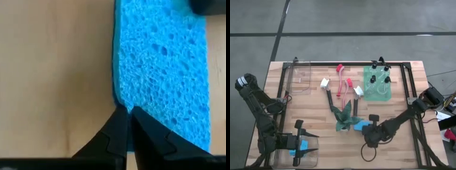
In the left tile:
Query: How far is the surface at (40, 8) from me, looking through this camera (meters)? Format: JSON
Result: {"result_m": 0.13}
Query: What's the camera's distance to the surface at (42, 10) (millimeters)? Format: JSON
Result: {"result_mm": 131}
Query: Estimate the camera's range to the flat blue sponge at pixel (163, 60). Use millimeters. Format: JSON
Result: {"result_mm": 119}
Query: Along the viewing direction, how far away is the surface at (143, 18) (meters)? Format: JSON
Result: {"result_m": 0.12}
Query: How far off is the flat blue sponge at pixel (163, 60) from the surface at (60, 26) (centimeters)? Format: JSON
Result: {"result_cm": 7}
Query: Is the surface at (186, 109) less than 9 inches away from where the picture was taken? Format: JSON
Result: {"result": true}
